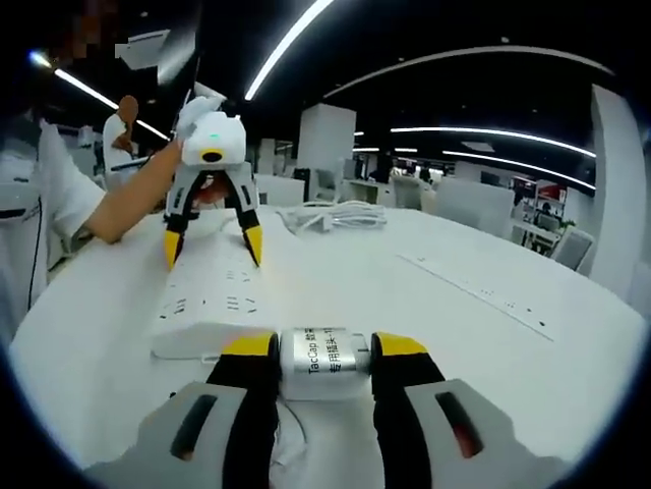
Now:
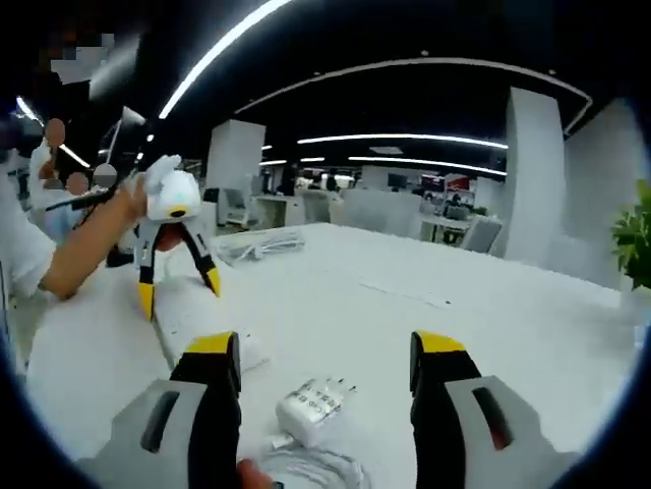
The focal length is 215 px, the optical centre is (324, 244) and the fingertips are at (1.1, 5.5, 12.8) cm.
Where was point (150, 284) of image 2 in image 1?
[177, 233]
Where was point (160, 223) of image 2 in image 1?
[197, 170]
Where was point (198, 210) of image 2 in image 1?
[242, 157]
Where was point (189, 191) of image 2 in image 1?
[229, 134]
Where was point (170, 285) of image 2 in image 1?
[206, 240]
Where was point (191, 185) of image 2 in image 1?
[234, 129]
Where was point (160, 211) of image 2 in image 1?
[190, 152]
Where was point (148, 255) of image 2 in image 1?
[181, 203]
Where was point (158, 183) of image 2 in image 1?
[190, 124]
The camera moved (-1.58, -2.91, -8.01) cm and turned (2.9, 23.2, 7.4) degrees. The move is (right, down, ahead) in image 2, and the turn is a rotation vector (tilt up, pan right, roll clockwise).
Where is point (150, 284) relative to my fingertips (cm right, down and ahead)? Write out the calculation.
Same point in image 1: (177, 233)
Lens distortion: too large to triangulate
Estimated depth ≈ 20.6 cm
Right of the camera ≈ -22.6 cm
Down from the camera ≈ 5.3 cm
From the fingertips = (right, down, depth) - fingertips = (-22.6, 5.3, 20.6) - (1.1, 5.5, 12.8) = (-23.7, -0.2, 7.8) cm
Is that point where the fingertips would close? no
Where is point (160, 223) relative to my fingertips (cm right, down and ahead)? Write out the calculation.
Same point in image 1: (197, 170)
Lens distortion: too large to triangulate
Estimated depth ≈ 22.8 cm
Right of the camera ≈ -22.3 cm
Down from the camera ≈ -2.8 cm
From the fingertips = (right, down, depth) - fingertips = (-22.3, -2.8, 22.8) - (1.1, 5.5, 12.8) = (-23.4, -8.3, 10.0) cm
Is that point where the fingertips would close? no
